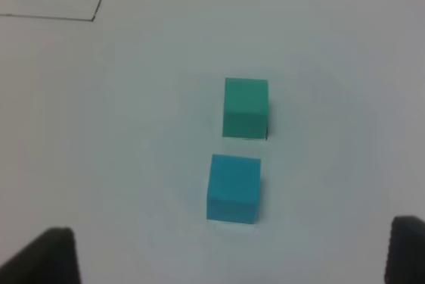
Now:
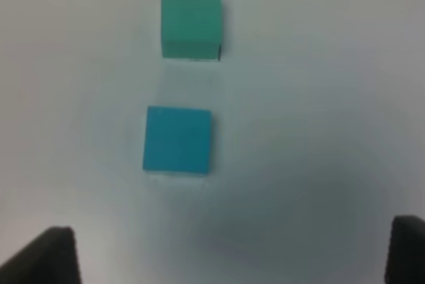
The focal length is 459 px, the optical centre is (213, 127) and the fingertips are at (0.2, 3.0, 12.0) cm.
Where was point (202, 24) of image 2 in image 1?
[254, 104]
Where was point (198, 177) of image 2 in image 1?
[250, 224]
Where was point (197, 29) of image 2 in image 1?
[250, 107]
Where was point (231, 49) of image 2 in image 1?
[276, 133]
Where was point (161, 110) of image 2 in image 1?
[222, 157]
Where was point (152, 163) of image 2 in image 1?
[214, 195]
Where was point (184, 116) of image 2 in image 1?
[240, 162]
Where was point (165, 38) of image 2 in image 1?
[226, 113]
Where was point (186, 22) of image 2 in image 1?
[242, 102]
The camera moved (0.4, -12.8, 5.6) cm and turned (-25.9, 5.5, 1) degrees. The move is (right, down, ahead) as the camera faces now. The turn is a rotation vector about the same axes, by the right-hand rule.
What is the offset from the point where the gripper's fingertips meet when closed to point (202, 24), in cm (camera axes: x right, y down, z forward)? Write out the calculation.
Same point in image 1: (254, 104)
Lens distortion: small
Corrected for the turn = (254, 104) rotated by (25.9, -5.5, -1) degrees = (209, -125)
Disparity in y = -125 - 24 = -149 px
Pixels from centre = -125 - 127 = -252 px
Depth = (focal length * move down - pixels from centre * move ahead) / disparity = (459 * (-12.8) - (-252) * 5.6) / (-149) = (-5875.2 - (-1411.2)) / (-149) = -4464 / (-149) = 30.0 cm
Right of the camera = (x - centre x) * depth / focal length = (202 - 213) * 30.0 / 459 = -0.7 cm
Down from the camera = (y - centre y) * depth / focal length = (24 - 127) * 30.0 / 459 = -6.7 cm
Offset = (right, down, depth) - fingertips = (-0.7, -6.7, 30.0) - (0.2, 3.0, 12.0) = (-0.9, -9.7, 18.0) cm
Is that point where the fingertips would close? no
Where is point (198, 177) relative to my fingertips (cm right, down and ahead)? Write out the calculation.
Same point in image 1: (250, 224)
Lens distortion: small
Corrected for the turn = (250, 224) rotated by (25.9, -5.5, -1) degrees = (205, 12)
Disparity in y = 12 - 177 = -165 px
Pixels from centre = 12 - 127 = -115 px
Depth = (focal length * move down - pixels from centre * move ahead) / disparity = (459 * (-12.8) - (-115) * 5.6) / (-165) = (-5875.2 - (-644)) / (-165) = -5231.2 / (-165) = 31.7 cm
Right of the camera = (x - centre x) * depth / focal length = (198 - 213) * 31.7 / 459 = -1.0 cm
Down from the camera = (y - centre y) * depth / focal length = (177 - 127) * 31.7 / 459 = 3.5 cm
Offset = (right, down, depth) - fingertips = (-1.0, 3.5, 31.7) - (0.2, 3.0, 12.0) = (-1.2, 0.5, 19.7) cm
Is that point where the fingertips would close? no
